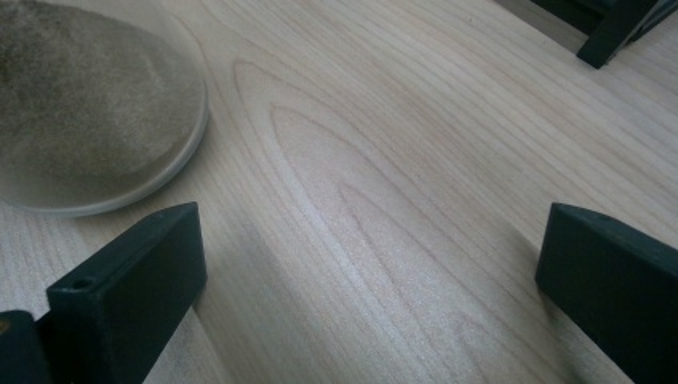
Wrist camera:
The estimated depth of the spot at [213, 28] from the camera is 14 cm.
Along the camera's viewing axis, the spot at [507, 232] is 10 cm out.
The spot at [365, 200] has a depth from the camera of 10 cm.
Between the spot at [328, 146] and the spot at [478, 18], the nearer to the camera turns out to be the spot at [328, 146].
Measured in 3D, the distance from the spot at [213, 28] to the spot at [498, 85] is 11 cm.
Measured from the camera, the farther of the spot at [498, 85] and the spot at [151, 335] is the spot at [498, 85].
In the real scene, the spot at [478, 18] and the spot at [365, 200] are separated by 10 cm, point to point.
